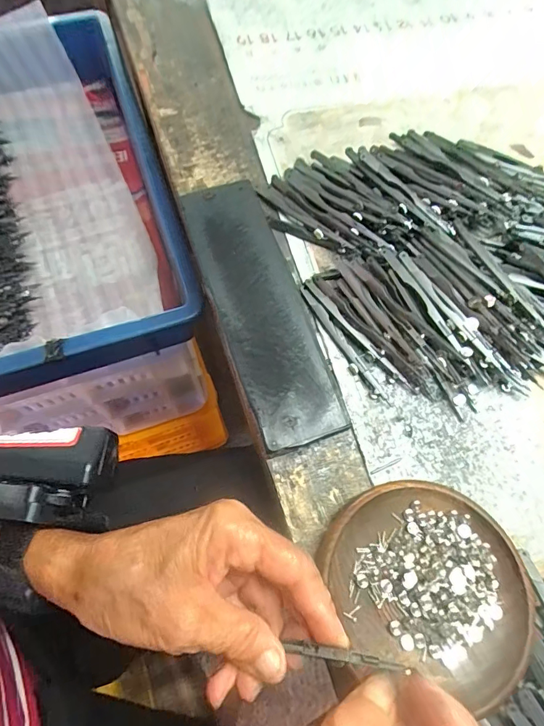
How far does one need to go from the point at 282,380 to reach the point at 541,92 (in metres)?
0.41

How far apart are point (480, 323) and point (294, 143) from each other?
22.4 cm

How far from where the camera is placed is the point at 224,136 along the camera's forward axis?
369mm

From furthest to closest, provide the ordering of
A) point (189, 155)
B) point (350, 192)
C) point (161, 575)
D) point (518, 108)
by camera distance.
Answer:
point (518, 108), point (189, 155), point (350, 192), point (161, 575)

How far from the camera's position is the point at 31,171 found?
47.3 cm

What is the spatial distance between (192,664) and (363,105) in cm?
57.0

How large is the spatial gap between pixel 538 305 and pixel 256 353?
0.643 feet

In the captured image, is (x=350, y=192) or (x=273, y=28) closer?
(x=350, y=192)

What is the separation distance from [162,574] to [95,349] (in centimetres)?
21.3

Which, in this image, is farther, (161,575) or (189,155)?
(189,155)

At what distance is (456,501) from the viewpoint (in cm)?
25.1

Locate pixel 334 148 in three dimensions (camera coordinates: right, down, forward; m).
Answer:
(0.055, -0.190, 0.373)

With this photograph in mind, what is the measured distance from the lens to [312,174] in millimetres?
340

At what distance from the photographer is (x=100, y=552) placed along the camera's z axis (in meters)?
0.18

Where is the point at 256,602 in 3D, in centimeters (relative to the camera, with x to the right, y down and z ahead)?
(-0.7, 11.7, 20.6)

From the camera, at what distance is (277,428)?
0.871 ft

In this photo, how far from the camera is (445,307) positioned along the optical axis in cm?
28.9

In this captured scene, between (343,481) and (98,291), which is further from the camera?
(98,291)

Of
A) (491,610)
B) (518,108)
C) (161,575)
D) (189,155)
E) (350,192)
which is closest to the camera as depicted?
(161,575)

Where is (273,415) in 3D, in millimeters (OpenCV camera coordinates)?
(1, 33, 270)

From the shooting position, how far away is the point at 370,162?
33.1 centimetres

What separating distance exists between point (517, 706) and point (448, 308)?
22.6 cm

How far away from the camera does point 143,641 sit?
0.17 m
